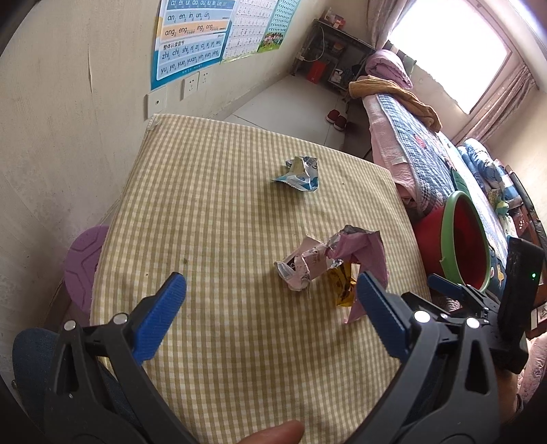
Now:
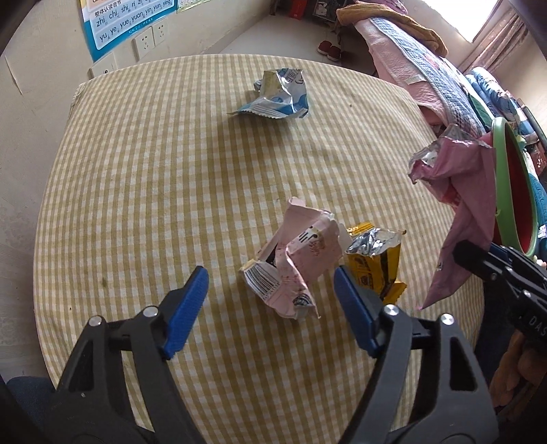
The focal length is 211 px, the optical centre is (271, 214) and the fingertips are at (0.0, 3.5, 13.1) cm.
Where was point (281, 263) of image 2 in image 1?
[298, 261]
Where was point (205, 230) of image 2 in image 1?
[255, 243]
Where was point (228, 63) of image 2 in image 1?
[269, 139]
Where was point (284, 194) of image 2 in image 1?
[298, 232]
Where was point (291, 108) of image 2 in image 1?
[309, 185]
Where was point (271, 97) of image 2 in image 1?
[298, 176]
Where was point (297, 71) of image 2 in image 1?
[314, 160]
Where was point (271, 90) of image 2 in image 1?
[297, 171]
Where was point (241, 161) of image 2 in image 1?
[276, 210]
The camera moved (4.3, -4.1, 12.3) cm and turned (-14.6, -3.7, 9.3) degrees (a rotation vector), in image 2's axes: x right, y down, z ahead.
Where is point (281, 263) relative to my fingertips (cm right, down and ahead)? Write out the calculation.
Match in image 1: (298, 261)
Lens distortion: small
Without the rotation = (298, 261) rotated by (14.6, 3.7, -9.3) degrees = (314, 201)
Shift in y = 201 - 263 = -62 px
Pixels from centre = 201 - 214 = -13 px
Depth = (focal length × move down - pixels from centre × move ahead) / shift = (211 × (-4.1) - (-13) × 12.3) / (-62) = (-865.1 - (-159.9)) / (-62) = -705.2 / (-62) = 11.4 cm
Right of the camera = (x - centre x) × depth / focal length = (281 - 271) × 11.4 / 211 = 0.5 cm
Down from the camera = (y - centre y) × depth / focal length = (263 - 214) × 11.4 / 211 = 2.6 cm
From the fingertips = (right, down, depth) - fingertips = (0.5, 2.6, 11.4) - (0.0, 3.5, 13.1) = (0.5, -0.9, -1.7) cm
Between the fingers? maybe
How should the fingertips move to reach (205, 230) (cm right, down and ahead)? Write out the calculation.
Match in image 1: (255, 243)
Lens distortion: small
Without the rotation = (255, 243) rotated by (14.6, 3.7, -9.3) degrees = (269, 190)
Shift in x = 269 - 205 = 64 px
Pixels from centre = 269 - 271 = -2 px
Depth = (focal length × move right - pixels from centre × move ahead) / shift = (211 × 4.3 - (-2) × 12.3) / 64 = (907.3 - (-24.6)) / 64 = 931.9 / 64 = 14.6 cm
Right of the camera ≈ -4.8 cm
Down from the camera ≈ 1.2 cm
From the fingertips = (right, down, depth) - fingertips = (-4.8, 1.2, 14.6) - (0.0, 3.5, 13.1) = (-4.8, -2.3, 1.5) cm
Between the fingers? no
